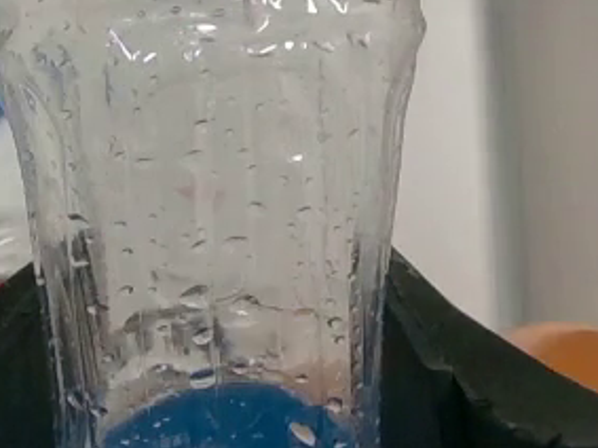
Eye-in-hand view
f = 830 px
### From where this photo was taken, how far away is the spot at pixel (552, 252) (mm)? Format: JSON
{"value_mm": 777}

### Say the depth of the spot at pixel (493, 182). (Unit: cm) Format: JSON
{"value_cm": 81}

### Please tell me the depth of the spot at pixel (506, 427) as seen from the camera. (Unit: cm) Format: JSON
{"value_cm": 7}

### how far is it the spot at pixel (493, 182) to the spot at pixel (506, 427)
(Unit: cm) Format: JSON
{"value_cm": 76}

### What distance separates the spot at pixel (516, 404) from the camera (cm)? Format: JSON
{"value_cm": 8}

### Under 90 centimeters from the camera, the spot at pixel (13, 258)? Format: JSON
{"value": true}

